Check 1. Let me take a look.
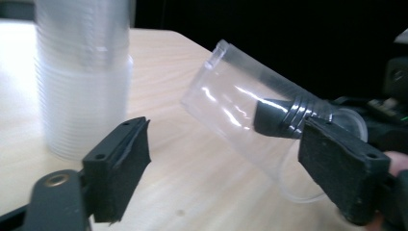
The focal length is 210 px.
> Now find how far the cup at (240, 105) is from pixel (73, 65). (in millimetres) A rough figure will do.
Just about 124 mm.
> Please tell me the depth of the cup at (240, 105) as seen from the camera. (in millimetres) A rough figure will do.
Looks like 165 mm.
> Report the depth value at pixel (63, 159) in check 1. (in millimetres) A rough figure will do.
About 189 mm.
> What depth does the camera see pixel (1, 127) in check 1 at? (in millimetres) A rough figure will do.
Estimated at 197 mm.
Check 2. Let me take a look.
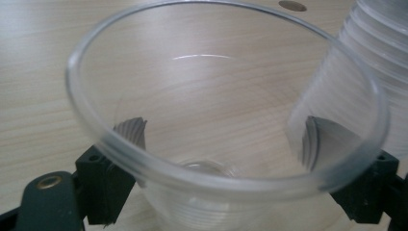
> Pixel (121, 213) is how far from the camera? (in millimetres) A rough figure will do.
It's about 111 mm away.
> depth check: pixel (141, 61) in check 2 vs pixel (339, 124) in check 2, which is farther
My answer is pixel (141, 61) in check 2.
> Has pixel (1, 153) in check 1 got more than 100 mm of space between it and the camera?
Yes.
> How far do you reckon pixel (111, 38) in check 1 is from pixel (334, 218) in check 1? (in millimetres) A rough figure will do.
290 mm or so.
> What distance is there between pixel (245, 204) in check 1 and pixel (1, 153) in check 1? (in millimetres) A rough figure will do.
approx 226 mm
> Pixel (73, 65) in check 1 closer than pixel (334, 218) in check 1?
Yes.
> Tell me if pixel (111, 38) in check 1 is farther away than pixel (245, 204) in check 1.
No.
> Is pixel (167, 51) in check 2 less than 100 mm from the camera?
No.
